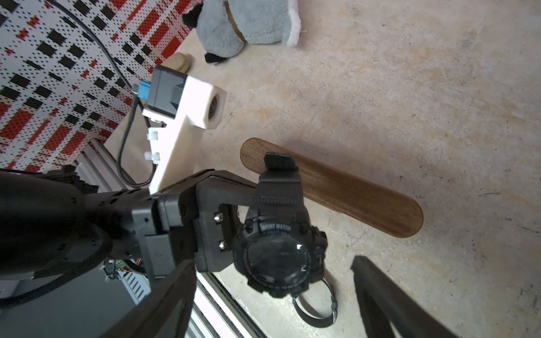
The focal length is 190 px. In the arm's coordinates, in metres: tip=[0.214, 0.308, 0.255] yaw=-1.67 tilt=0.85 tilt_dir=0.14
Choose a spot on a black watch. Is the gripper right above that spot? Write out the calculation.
Black watch: at (278, 254)
Going straight down, the gripper lands at: (276, 272)
Gap right in the image ≈ 0.002 m
Gap up in the image ≈ 0.009 m
Image right, in the arm's axes = (cos(yaw), sin(yaw)) = (cos(-1.67), sin(-1.67)) = (-0.099, -0.995)
Image up, in the arm's axes = (-sin(yaw), cos(yaw)) = (0.995, -0.099)
Move = gap right * image right + gap up * image up = 0.002 * (-0.099, -0.995) + 0.009 * (0.995, -0.099) = (0.009, -0.003) m
Goal = tip + move = (0.214, 0.308) + (0.009, -0.003) = (0.223, 0.305) m
Length of the move = sqrt(0.009^2 + (-0.003)^2) = 0.009 m
Lined up (within 0.02 m)? 0.009 < 0.02, so yes
